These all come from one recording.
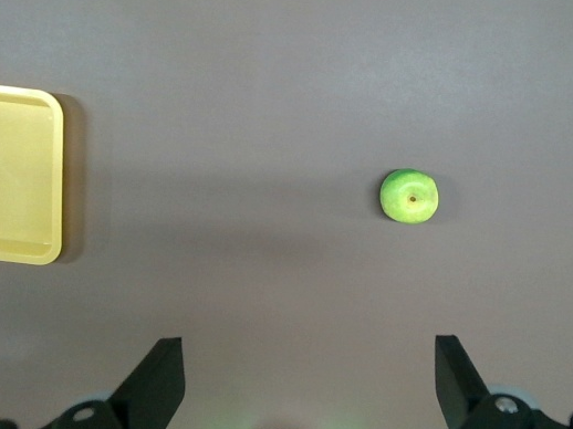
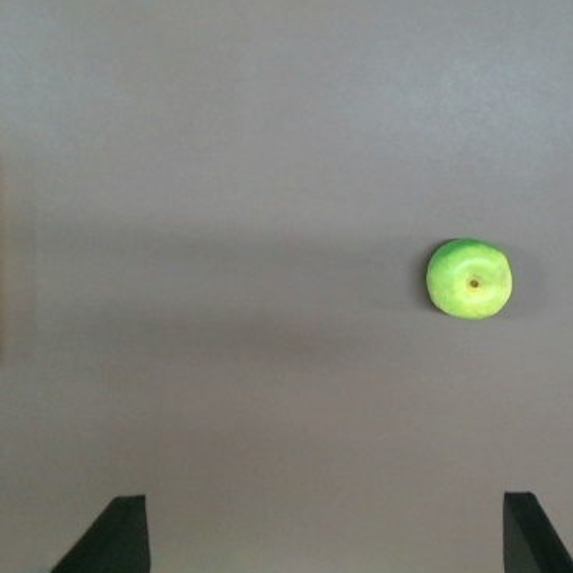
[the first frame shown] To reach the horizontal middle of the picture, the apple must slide left.
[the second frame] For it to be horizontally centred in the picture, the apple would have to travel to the left.
